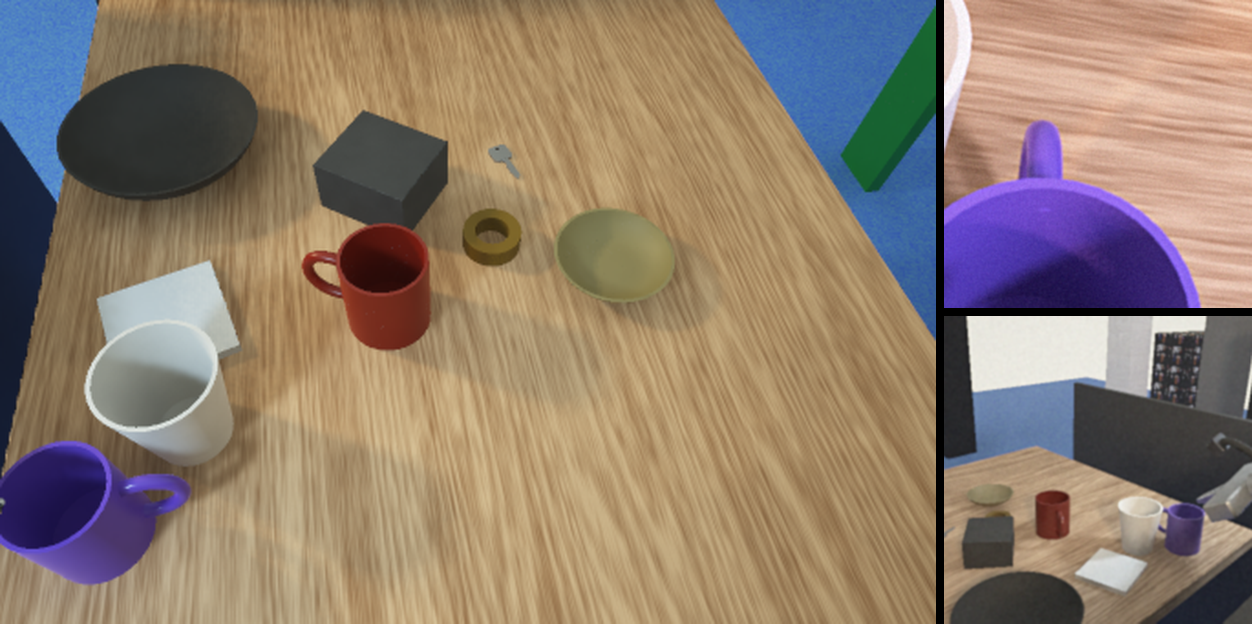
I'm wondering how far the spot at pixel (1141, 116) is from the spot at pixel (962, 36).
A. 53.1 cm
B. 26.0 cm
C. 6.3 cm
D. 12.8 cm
D
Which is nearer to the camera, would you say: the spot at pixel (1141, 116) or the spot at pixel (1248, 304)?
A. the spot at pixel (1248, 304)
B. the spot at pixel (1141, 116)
A
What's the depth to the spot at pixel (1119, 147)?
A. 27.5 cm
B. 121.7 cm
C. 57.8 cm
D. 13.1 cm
A
